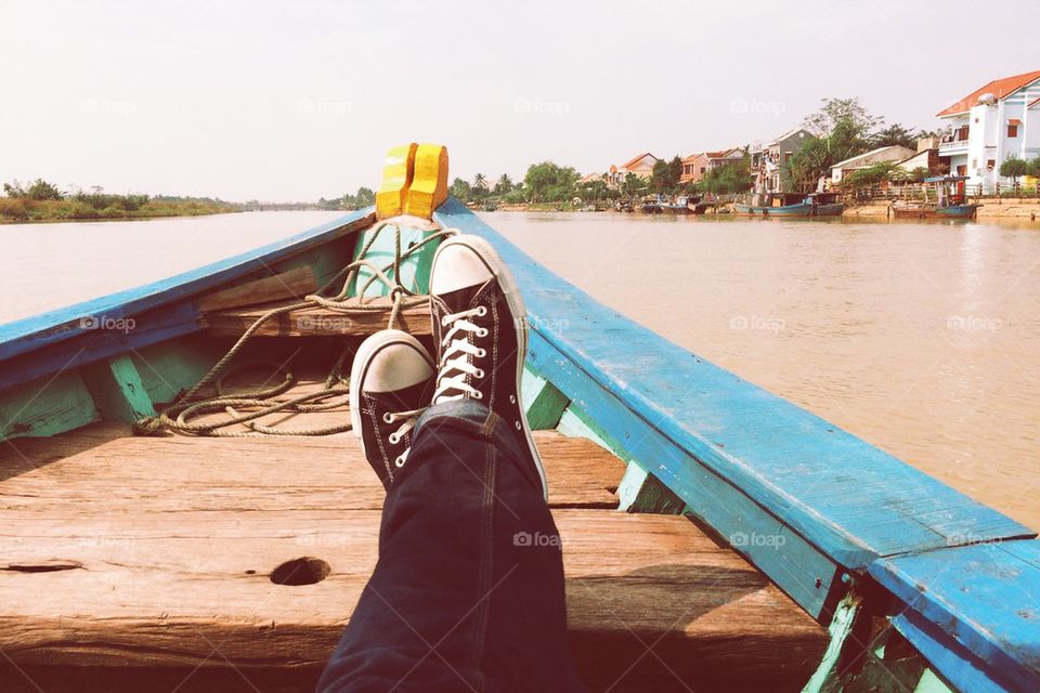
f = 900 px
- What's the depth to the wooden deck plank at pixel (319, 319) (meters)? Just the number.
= 1.67
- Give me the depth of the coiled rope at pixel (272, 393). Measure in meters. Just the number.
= 1.62
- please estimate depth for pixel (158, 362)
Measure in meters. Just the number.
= 1.57
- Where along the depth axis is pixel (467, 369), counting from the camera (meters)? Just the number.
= 1.06
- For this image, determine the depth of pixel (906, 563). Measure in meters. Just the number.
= 0.75
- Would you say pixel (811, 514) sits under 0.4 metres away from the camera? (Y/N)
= N
